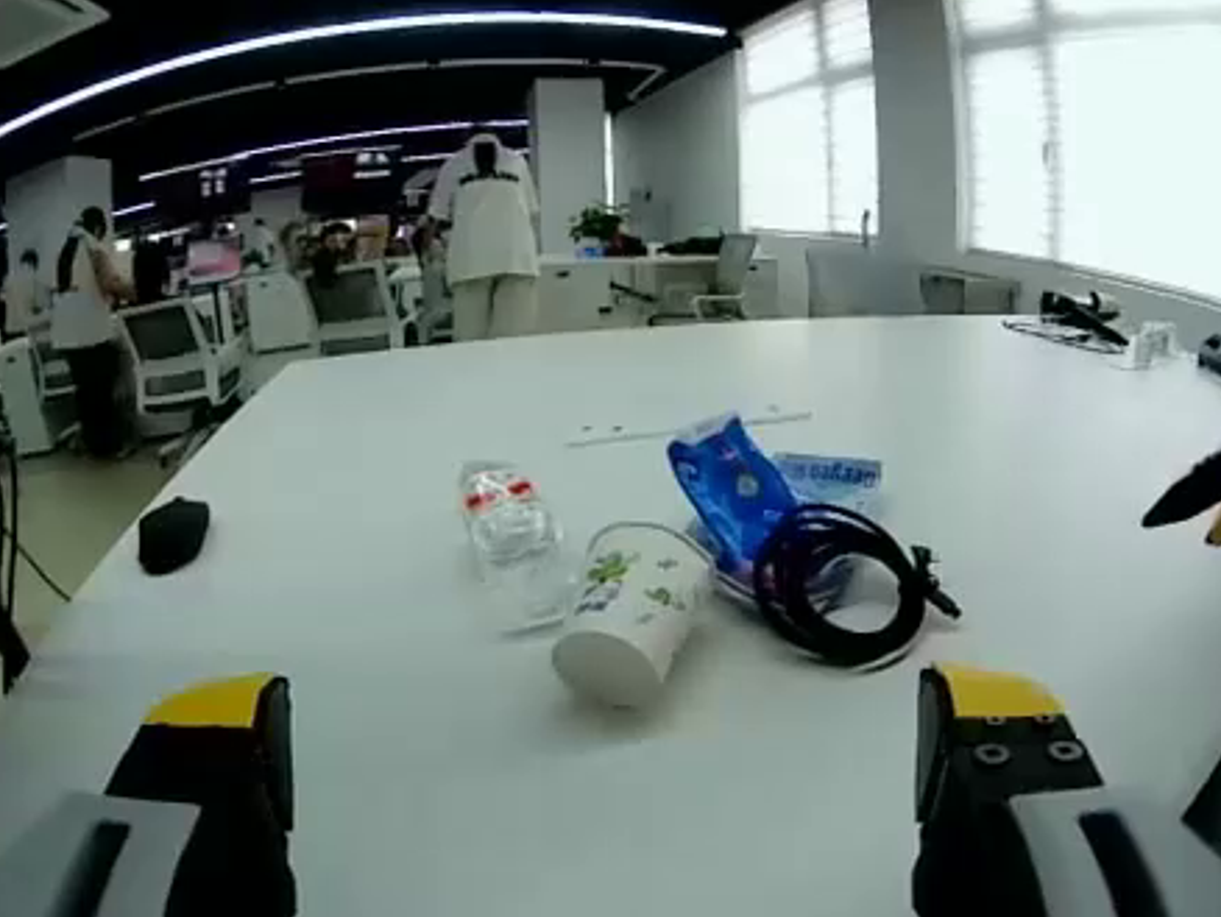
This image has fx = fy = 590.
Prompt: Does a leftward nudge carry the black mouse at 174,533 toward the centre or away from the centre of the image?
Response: Away from the centre

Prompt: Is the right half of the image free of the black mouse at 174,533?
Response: Yes

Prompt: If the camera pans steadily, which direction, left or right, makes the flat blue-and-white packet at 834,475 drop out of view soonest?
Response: Left

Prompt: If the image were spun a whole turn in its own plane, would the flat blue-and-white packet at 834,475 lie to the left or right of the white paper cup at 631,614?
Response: Right

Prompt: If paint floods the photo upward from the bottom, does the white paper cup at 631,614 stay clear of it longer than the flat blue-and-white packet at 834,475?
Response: No

